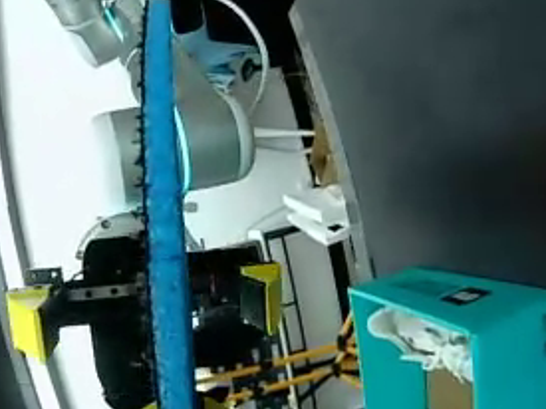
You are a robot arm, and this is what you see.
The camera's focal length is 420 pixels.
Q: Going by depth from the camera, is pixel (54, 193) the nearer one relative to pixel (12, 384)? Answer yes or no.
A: No
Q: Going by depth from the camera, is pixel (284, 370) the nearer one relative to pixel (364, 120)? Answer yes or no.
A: No
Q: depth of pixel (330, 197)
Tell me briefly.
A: In this image, the depth of pixel (330, 197) is roughly 2.91 m.
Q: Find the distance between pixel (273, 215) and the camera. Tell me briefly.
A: Pixel (273, 215) has a depth from the camera of 3.25 m.
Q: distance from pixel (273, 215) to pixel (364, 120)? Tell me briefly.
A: Measured point to point, pixel (273, 215) and pixel (364, 120) are 2.46 m apart.
